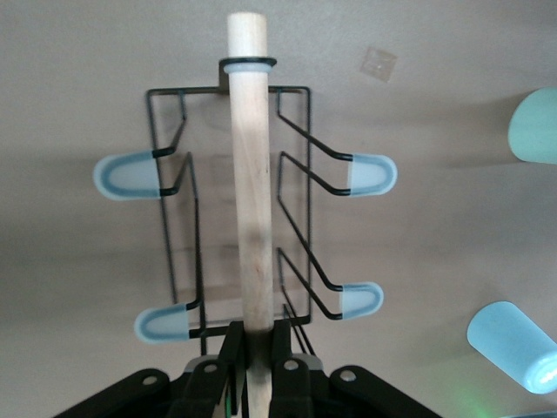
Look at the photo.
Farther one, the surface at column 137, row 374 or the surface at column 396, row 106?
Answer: surface at column 396, row 106
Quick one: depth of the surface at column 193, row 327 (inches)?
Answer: 13.8
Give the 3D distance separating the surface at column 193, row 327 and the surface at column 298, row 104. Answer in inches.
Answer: 9.7
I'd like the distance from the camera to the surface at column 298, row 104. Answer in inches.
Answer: 11.8
